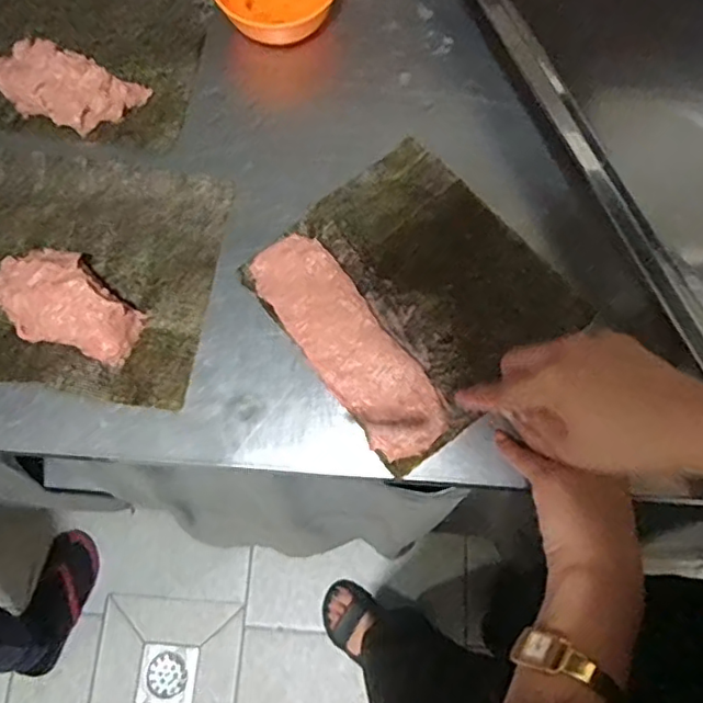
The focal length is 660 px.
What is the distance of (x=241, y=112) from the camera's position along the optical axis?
0.548 metres

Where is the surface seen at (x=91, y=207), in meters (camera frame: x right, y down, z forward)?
(-0.202, -0.112, 0.514)

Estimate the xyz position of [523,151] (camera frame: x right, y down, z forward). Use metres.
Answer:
(0.138, -0.160, 0.531)

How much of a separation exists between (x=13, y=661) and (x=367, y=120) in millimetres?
1107

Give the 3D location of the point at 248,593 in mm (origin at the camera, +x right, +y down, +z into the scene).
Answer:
(-191, 448, 1230)

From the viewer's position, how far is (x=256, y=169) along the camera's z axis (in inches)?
20.92

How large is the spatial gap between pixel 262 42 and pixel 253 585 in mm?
974

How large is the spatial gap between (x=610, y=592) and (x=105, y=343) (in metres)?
0.360

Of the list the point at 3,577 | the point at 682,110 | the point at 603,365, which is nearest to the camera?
the point at 603,365

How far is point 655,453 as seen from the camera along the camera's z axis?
32.5 centimetres

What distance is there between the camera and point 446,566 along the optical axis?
3.988 ft

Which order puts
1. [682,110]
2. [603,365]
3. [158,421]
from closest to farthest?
[603,365]
[158,421]
[682,110]

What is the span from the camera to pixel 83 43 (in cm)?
56.1

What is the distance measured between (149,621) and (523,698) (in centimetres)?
104.1

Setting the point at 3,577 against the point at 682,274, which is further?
the point at 3,577

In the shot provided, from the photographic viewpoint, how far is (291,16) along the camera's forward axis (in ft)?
1.859

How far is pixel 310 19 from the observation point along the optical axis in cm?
56.6

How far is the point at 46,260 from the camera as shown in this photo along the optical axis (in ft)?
1.580

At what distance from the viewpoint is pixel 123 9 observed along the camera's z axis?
572 millimetres

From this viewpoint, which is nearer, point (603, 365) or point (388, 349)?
point (603, 365)

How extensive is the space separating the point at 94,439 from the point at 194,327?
0.105 meters

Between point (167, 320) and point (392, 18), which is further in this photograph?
point (392, 18)

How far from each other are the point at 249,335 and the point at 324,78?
0.238 m
